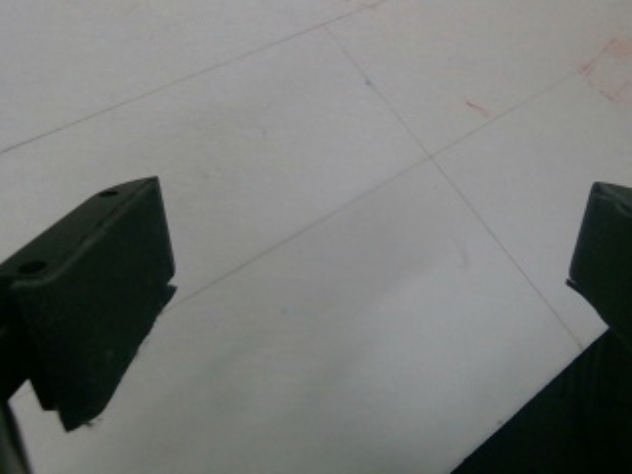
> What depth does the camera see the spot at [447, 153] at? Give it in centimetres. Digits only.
20
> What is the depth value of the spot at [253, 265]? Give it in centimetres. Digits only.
17
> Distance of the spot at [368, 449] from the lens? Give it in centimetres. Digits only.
15
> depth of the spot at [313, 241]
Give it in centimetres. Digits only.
18
